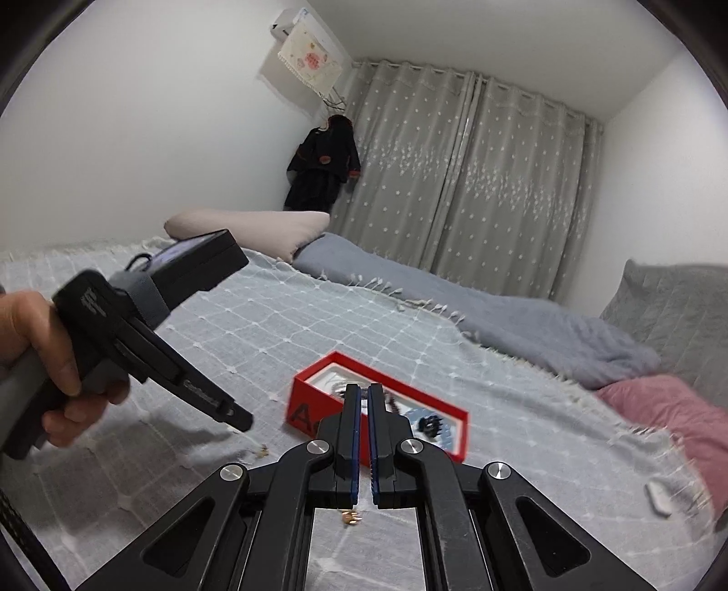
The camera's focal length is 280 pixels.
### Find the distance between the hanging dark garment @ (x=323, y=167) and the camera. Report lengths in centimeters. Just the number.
216.1

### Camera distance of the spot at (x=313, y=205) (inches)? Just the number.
91.8

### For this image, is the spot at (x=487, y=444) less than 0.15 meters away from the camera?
no

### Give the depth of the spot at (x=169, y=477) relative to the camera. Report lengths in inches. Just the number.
6.1

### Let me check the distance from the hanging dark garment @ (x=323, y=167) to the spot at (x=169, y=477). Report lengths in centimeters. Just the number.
248.1

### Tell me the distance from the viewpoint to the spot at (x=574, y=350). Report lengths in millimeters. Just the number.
852

